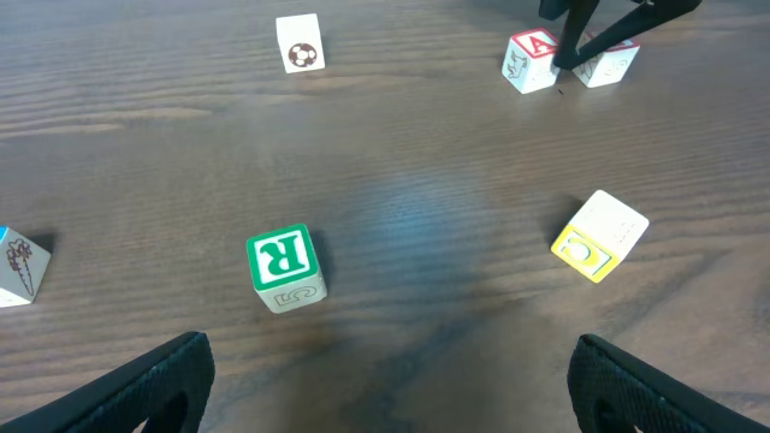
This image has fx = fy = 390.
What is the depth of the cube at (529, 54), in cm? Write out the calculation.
Actual size ≈ 4.1 cm
Endpoints: (528, 32), (531, 91)
Size in pixels = sqrt((531 - 528)^2 + (91 - 32)^2) = 59 px
Distance = focal length * actual size / size in pixels = 390 * 4.1 / 59 = 27.1 cm
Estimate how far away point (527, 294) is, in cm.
20.5
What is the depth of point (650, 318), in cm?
19.7
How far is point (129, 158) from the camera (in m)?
0.258
